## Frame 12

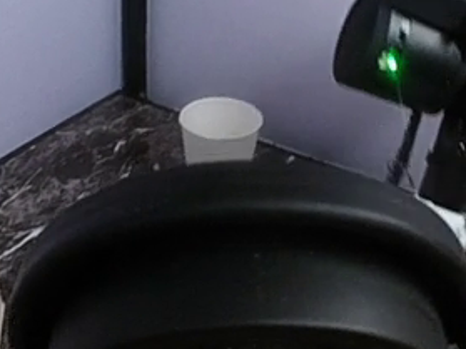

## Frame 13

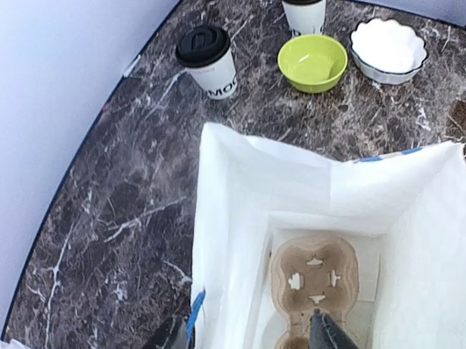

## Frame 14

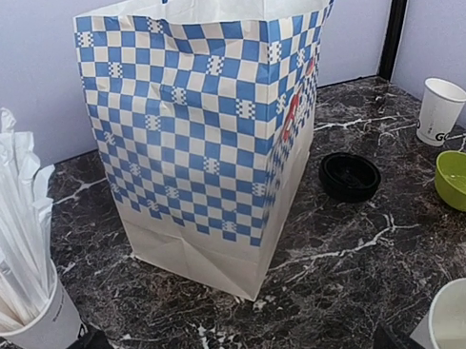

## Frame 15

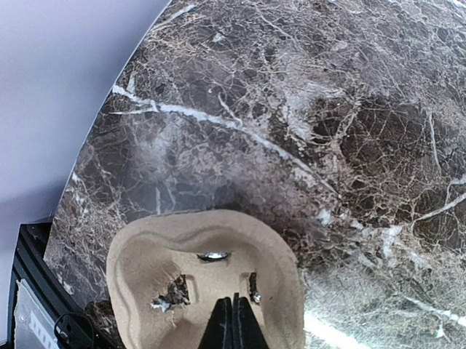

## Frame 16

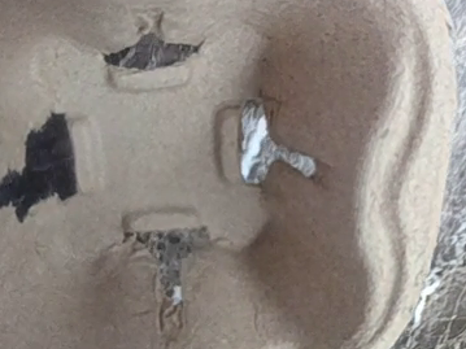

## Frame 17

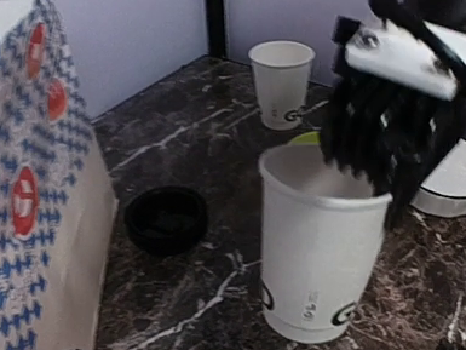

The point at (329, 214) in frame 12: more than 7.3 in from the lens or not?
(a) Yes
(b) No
b
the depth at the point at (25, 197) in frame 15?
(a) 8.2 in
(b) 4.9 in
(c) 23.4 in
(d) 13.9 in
a
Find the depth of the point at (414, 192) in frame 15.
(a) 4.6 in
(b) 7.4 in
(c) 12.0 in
a
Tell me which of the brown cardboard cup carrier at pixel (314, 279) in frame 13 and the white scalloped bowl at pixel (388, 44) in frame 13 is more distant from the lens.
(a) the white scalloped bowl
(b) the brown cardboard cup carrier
a
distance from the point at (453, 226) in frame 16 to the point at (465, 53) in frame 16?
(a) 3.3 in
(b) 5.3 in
a
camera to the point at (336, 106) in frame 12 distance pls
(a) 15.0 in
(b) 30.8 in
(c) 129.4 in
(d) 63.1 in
b
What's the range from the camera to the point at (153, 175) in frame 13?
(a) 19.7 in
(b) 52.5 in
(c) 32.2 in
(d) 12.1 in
a
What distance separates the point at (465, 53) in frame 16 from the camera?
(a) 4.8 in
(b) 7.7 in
b
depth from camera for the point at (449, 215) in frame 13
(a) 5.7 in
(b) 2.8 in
a
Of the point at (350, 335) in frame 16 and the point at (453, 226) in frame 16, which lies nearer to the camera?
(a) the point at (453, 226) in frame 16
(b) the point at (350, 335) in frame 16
b
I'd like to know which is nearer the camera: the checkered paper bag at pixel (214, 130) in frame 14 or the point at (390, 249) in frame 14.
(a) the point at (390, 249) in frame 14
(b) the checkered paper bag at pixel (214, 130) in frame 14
b
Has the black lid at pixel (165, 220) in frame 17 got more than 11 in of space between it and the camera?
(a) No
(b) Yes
b
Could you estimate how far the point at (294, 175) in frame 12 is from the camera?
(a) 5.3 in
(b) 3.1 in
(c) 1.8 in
b
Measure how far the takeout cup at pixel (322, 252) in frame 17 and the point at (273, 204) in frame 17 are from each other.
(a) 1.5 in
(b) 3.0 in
a
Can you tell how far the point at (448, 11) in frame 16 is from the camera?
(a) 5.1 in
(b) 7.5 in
b
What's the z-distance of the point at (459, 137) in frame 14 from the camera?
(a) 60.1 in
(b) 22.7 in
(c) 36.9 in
b
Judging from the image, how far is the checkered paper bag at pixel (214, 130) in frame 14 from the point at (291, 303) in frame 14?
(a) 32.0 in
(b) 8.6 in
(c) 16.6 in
b
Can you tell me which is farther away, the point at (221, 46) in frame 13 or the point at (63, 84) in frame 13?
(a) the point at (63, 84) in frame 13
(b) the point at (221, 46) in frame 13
a
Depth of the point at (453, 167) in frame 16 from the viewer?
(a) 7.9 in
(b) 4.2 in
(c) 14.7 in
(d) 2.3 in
a
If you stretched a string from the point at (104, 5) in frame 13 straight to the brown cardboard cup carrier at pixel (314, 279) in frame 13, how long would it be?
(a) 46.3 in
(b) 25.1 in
b
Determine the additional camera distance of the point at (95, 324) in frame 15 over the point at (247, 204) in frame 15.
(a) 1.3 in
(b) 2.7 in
a
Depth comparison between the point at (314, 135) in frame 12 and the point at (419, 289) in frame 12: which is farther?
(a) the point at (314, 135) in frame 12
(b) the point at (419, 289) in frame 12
a
